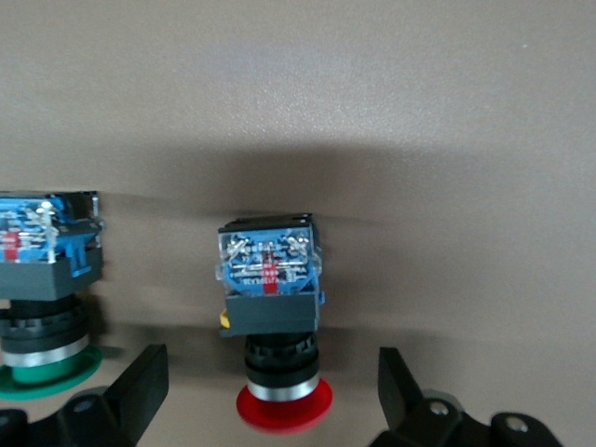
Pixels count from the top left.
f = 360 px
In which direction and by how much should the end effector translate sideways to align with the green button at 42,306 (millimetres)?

Left 87 millimetres.

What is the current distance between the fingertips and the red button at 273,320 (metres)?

0.043 metres.

